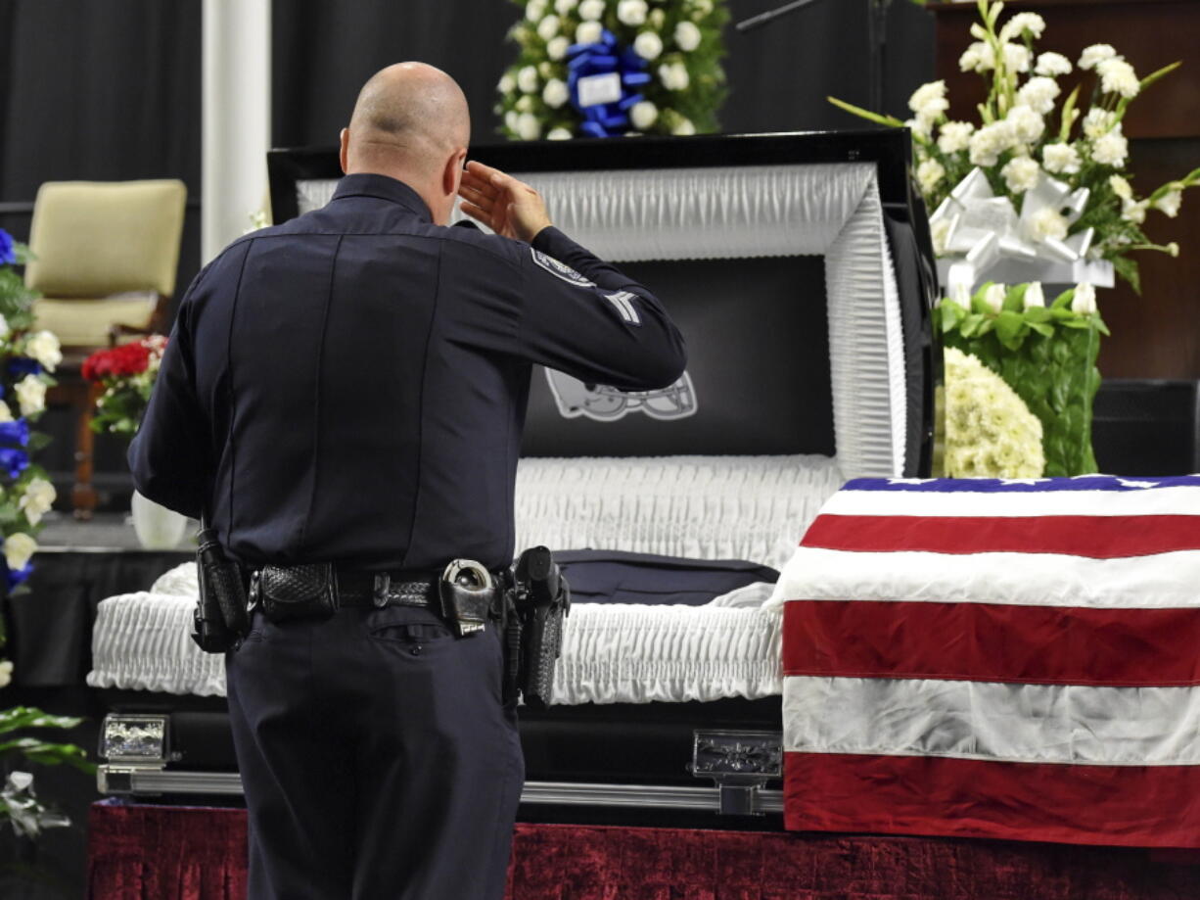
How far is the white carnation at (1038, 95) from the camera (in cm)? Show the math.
Edges: (1018, 91), (1055, 106)
Actual span ≈ 8.9 cm
Span in the image = √((1055 - 1018)² + (106 - 91)²) = 40 px
Focal length ≈ 3180 px
Depth = focal length · actual span / span in the image = 3180 · 8.9 / 40 = 707.5 cm
